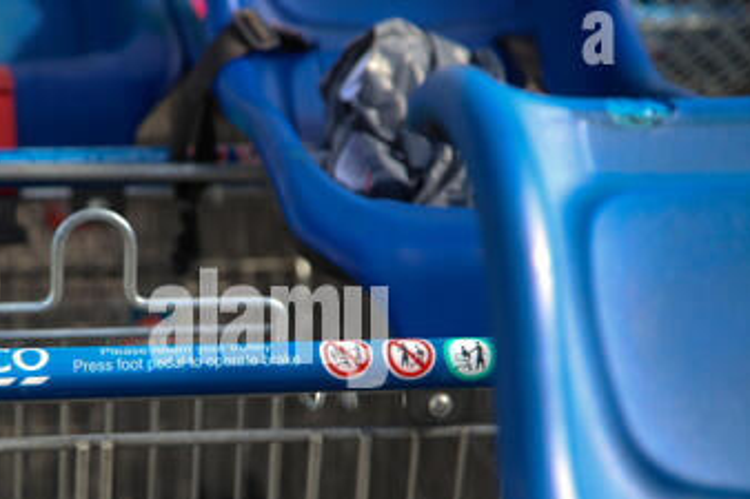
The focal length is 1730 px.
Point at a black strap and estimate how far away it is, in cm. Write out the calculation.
Pixel: (203, 114)
Endpoints: (171, 262), (249, 9)
Size in pixels = √((249 − 171)² + (262 − 9)²) = 265 px
Actual size ≈ 23.5 cm
Depth = focal length × actual size ÷ size in pixels = 1730 × 23.5 ÷ 265 = 153.4 cm
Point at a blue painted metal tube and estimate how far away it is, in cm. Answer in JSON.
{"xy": [156, 371], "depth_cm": 102.8}
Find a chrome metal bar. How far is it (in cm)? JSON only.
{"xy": [56, 282], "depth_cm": 125.8}
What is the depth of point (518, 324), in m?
0.968
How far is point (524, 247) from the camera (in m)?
0.979
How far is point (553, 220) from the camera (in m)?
1.001
